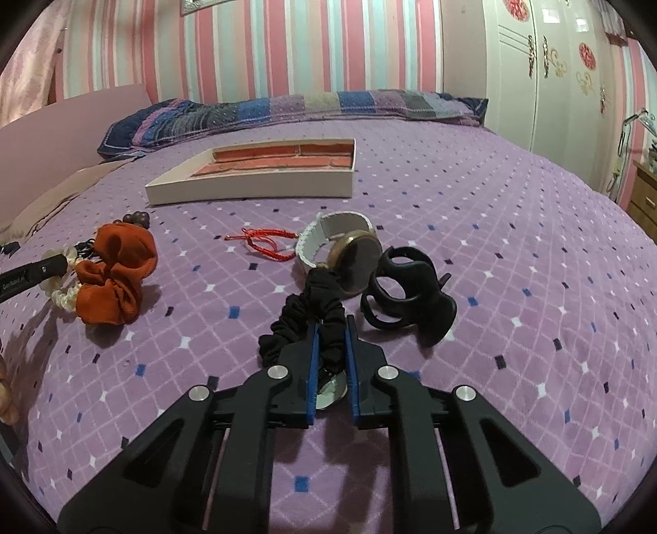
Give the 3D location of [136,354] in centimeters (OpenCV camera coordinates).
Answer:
(-12.5, 6.1, 12.2)

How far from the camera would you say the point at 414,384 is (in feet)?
0.217

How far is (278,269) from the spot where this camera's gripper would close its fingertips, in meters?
0.078

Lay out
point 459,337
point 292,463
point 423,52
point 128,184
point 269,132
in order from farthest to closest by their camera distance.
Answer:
point 423,52
point 269,132
point 128,184
point 459,337
point 292,463

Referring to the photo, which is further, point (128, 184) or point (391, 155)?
point (128, 184)

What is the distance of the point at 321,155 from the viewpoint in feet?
1.589

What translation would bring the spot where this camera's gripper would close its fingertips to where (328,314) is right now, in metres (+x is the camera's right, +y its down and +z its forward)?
(-0.001, -0.013, -0.016)

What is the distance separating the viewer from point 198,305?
0.523 feet

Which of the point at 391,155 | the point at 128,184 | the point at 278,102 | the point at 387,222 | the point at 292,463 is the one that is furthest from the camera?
the point at 278,102

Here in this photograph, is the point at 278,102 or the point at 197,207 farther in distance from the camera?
the point at 278,102

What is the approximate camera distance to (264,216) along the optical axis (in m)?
0.265

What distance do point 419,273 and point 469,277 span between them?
8.1 centimetres

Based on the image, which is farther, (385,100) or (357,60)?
(357,60)

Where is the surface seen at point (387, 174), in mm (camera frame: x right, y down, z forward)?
(93, -136, 375)

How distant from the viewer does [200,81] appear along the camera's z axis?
4.408 feet

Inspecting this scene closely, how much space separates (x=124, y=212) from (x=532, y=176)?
83.6 centimetres

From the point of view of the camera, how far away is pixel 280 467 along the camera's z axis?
8.5cm

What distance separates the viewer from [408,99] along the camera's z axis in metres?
1.061

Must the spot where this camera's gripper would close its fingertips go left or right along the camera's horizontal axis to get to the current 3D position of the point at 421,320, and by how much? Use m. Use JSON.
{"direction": "right", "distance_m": 0.050}

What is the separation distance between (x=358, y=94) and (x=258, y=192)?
1.052 meters

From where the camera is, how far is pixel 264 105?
1011mm

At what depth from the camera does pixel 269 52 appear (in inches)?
50.23

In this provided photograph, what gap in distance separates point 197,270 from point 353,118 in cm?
108.7

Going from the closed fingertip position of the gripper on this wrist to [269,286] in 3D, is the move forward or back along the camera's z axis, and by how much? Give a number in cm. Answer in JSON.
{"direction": "forward", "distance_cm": 4.5}

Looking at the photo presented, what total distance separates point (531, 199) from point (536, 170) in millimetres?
300

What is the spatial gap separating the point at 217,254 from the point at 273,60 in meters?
1.789

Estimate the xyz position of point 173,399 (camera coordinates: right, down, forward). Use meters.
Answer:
(-0.084, 0.075, 0.104)
